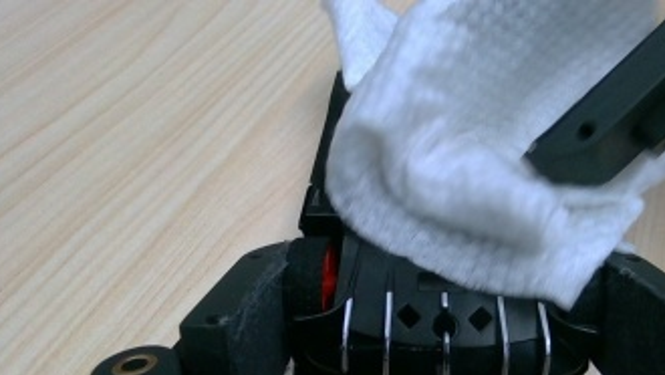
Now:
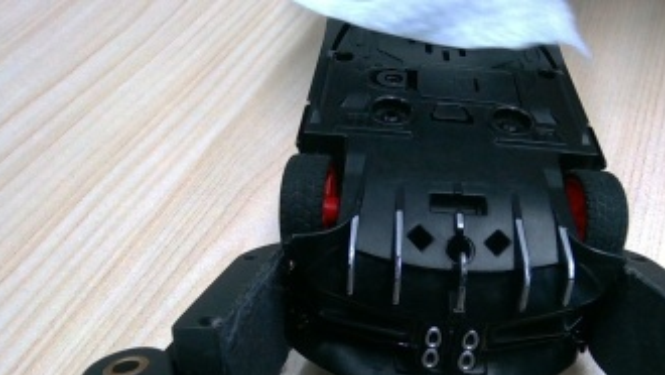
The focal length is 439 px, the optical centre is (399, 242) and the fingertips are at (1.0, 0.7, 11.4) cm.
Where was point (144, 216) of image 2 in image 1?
[130, 256]
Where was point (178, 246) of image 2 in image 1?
[162, 287]
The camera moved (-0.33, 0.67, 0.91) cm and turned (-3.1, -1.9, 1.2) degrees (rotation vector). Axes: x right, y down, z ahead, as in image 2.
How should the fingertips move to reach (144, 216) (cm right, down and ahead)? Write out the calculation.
Same point in image 1: (130, 256)
Lens distortion: small
Corrected for the turn = (130, 256) rotated by (3.1, 1.9, -1.2) degrees = (150, 238)
Disparity in y = 238 - 216 = 22 px
Pixels from centre = 238 - 242 = -4 px
Depth = (focal length * move down - pixels from centre * move ahead) / disparity = (439 * 0.67 - (-4) * 0.91) / 22 = (294.13 - (-3.64)) / 22 = 297.77 / 22 = 13.5 cm
Right of the camera = (x - centre x) * depth / focal length = (144 - 399) * 13.5 / 439 = -7.8 cm
Down from the camera = (y - centre y) * depth / focal length = (216 - 242) * 13.5 / 439 = -0.8 cm
From the fingertips = (right, down, depth) - fingertips = (-7.8, -0.8, 13.5) - (1.0, 0.7, 11.4) = (-8.8, -1.5, 2.1) cm
Between the fingers? no
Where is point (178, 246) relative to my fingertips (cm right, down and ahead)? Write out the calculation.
Same point in image 1: (162, 287)
Lens distortion: small
Corrected for the turn = (162, 287) rotated by (3.1, 1.9, -1.2) degrees = (182, 267)
Disparity in y = 267 - 246 = 21 px
Pixels from centre = 267 - 242 = 25 px
Depth = (focal length * move down - pixels from centre * move ahead) / disparity = (439 * 0.67 - 25 * 0.91) / 21 = (294.13 - 22.75) / 21 = 271.38 / 21 = 12.9 cm
Right of the camera = (x - centre x) * depth / focal length = (178 - 399) * 12.9 / 439 = -6.5 cm
Down from the camera = (y - centre y) * depth / focal length = (246 - 242) * 12.9 / 439 = 0.1 cm
From the fingertips = (right, down, depth) - fingertips = (-6.5, 0.1, 12.9) - (1.0, 0.7, 11.4) = (-7.5, -0.6, 1.5) cm
Between the fingers? no
